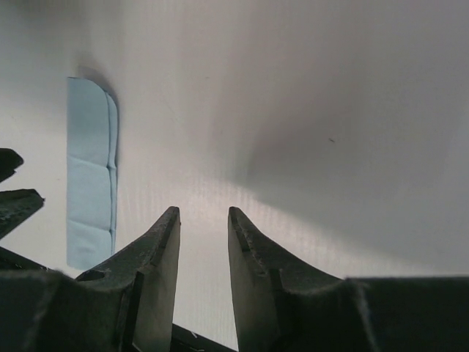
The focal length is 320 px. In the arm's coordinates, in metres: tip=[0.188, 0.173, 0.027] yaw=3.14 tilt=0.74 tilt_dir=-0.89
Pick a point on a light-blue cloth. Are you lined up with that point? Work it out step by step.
Light-blue cloth: at (93, 111)
Spot straight below the gripper: (225, 196)
Gap right in the picture ≈ -0.093 m
Gap up in the picture ≈ 0.039 m
Picture right, in the arm's axes = (cos(yaw), sin(yaw)) = (cos(3.14), sin(3.14)) = (-1.000, 0.002)
Picture up, in the arm's axes = (-sin(yaw), cos(yaw)) = (-0.002, -1.000)
Move = gap right × picture right + gap up × picture up = -0.093 × (-1.000, 0.002) + 0.039 × (-0.002, -1.000) = (0.093, -0.039) m
Target = tip + move = (0.188, 0.173) + (0.093, -0.039) = (0.281, 0.134) m
Distance to move = √(0.093² + (-0.039)²) = 0.101 m
Lined up (within 0.02 m)? 0.101 ≥ 0.02, so no
